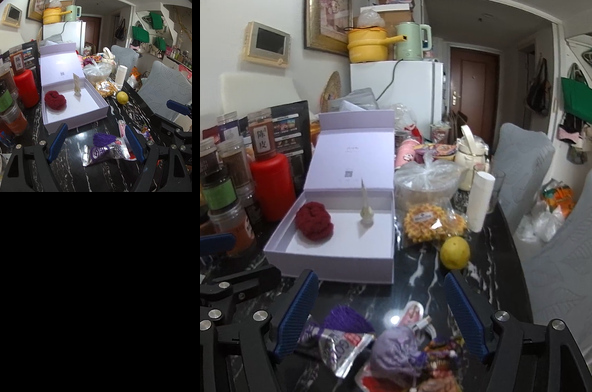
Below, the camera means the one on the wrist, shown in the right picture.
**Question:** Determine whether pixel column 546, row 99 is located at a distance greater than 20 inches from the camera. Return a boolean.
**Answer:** true

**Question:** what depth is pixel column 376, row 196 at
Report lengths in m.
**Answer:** 0.498 meters

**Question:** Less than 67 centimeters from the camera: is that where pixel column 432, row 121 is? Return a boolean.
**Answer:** false

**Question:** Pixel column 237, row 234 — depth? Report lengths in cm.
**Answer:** 32.8 centimeters

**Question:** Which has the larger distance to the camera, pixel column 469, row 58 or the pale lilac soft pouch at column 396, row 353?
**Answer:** pixel column 469, row 58

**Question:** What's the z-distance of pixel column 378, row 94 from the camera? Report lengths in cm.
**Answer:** 106.8 centimeters

